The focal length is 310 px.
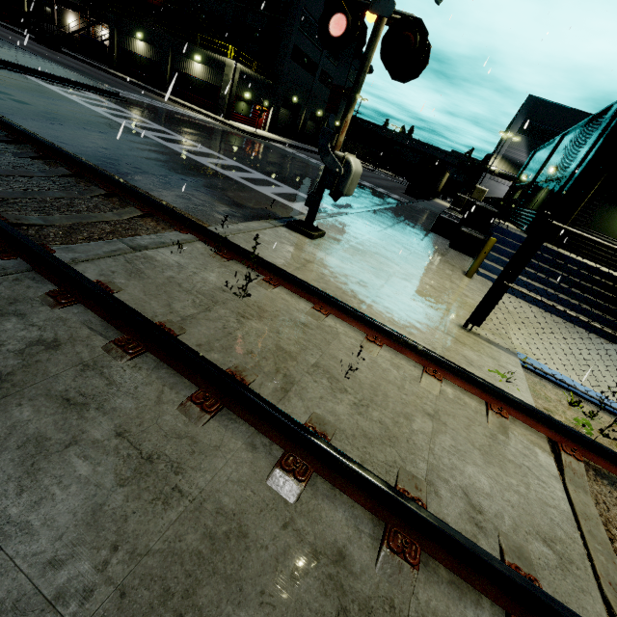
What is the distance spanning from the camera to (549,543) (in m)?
2.27

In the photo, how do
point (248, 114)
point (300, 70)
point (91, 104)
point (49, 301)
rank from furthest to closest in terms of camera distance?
point (300, 70)
point (248, 114)
point (91, 104)
point (49, 301)

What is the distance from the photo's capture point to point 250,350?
2906 millimetres

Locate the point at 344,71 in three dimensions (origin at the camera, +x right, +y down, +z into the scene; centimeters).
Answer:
(65, -427, 557)

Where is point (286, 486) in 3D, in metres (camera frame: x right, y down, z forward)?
(-0.14, 1.11, 1.92)

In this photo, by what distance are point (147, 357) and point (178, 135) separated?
1481cm

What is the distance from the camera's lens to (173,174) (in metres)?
8.08

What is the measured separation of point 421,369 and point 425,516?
6.60 feet

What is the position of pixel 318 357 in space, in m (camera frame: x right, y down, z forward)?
(0.10, 0.50, 3.19)

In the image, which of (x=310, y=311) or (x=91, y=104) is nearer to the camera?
(x=310, y=311)

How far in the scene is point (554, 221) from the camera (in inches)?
184

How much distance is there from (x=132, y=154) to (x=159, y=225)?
5339 mm

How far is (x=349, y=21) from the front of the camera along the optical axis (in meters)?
5.05

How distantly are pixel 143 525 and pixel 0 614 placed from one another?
1.66 ft

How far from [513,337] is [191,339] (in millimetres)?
6093

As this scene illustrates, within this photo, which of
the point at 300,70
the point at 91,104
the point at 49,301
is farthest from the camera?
the point at 300,70

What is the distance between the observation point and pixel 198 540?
1.56 metres

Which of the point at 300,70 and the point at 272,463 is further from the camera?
the point at 300,70

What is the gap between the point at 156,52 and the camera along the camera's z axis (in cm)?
3219

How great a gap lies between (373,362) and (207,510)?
2253 millimetres

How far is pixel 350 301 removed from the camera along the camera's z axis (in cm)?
462

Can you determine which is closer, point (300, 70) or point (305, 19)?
point (305, 19)

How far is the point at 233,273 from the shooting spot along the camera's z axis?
4.09m
